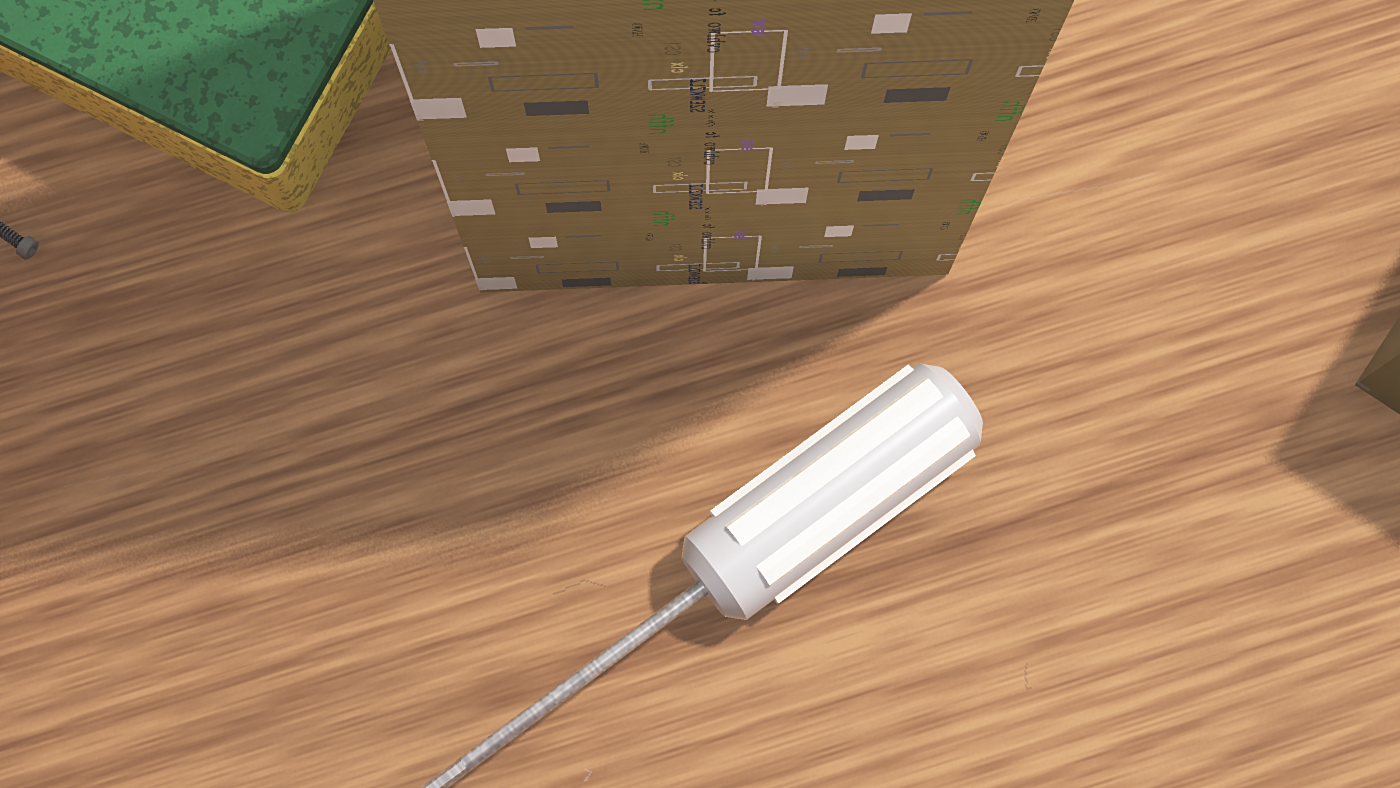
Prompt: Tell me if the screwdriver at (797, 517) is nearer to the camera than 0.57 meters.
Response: Yes

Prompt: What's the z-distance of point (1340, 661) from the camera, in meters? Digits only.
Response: 0.467

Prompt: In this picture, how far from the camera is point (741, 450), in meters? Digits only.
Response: 0.475

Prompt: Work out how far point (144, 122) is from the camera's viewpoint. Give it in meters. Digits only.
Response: 0.463

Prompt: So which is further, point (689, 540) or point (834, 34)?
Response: point (689, 540)

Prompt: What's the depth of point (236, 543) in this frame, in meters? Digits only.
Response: 0.470

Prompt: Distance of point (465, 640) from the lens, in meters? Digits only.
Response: 0.467

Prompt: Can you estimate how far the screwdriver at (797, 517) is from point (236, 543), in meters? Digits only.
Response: 0.116

